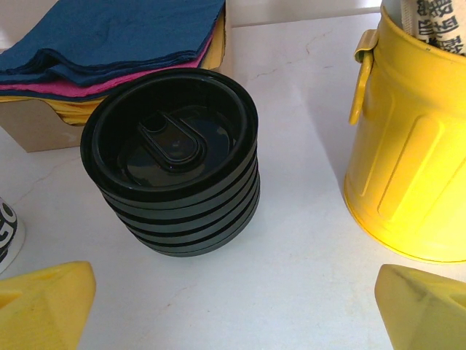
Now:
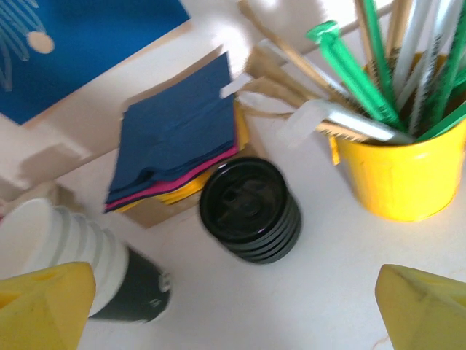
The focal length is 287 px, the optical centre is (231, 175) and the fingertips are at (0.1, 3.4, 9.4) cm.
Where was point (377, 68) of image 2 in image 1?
out of view
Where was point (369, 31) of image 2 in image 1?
out of view
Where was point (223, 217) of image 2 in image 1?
[130, 154]
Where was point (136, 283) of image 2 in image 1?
out of view
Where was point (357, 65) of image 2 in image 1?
out of view
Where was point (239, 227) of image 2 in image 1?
[147, 174]
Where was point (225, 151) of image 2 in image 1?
[179, 63]
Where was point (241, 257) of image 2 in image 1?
[129, 228]
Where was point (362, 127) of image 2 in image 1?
out of view
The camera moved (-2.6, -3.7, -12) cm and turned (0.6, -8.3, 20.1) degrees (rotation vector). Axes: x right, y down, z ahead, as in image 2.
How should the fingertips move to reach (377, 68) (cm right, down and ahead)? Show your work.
Same point in image 1: out of view, so can't triangulate
Estimated depth ≈ 22.0 cm
Right of the camera = (x − centre x) × depth / focal length = (377 − 231) × 22.0 / 287 = 11.2 cm
Down from the camera = (y − centre y) × depth / focal length = (68 − 175) × 22.0 / 287 = -8.2 cm
Offset = (right, down, depth) − fingertips = (11.2, -8.2, 22.0) − (0.1, 3.4, 9.4) = (11.1, -11.6, 12.6) cm
If I closed now, would that point be between the fingertips? no
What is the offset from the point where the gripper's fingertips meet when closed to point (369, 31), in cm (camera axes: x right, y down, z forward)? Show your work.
Same point in image 1: out of view, so can't triangulate
Estimated depth ≈ 21.1 cm
Right of the camera ≈ 10.3 cm
Down from the camera ≈ -10.7 cm
Offset = (right, down, depth) − fingertips = (10.3, -10.7, 21.1) − (0.1, 3.4, 9.4) = (10.2, -14.1, 11.7) cm
If I closed now, would that point be between the fingertips? no
